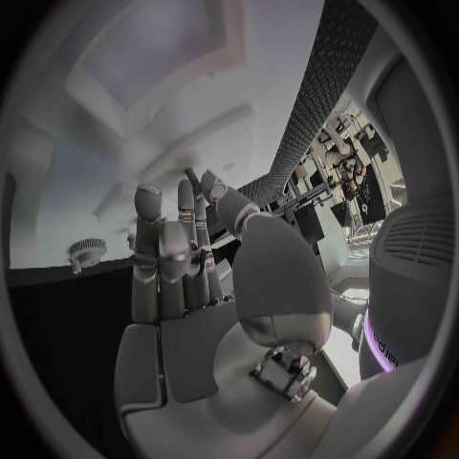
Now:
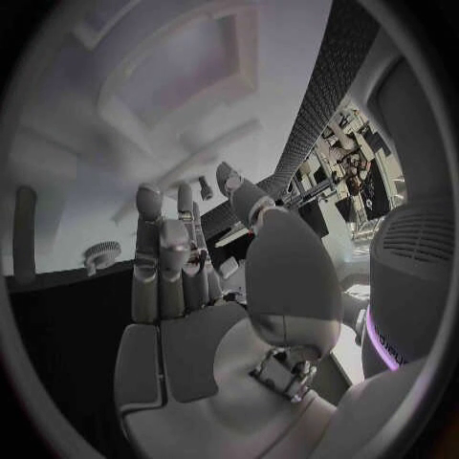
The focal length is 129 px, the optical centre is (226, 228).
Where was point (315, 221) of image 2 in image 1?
[309, 225]
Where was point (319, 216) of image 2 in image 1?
[315, 220]
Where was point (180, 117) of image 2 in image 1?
[162, 97]
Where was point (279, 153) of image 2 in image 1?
[275, 149]
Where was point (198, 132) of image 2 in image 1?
[183, 116]
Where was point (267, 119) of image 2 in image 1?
[261, 107]
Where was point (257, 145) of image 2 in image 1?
[251, 138]
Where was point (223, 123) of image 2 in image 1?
[211, 108]
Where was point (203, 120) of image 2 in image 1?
[188, 103]
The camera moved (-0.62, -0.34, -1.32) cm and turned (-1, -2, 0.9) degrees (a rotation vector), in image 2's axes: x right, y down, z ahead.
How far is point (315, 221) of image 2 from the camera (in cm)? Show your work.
Same point in image 1: (309, 225)
Lens distortion: too large to triangulate
Depth ≈ 99.4 cm
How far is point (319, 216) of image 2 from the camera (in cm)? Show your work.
Same point in image 1: (315, 220)
Lens distortion: too large to triangulate
Depth ≈ 98.8 cm
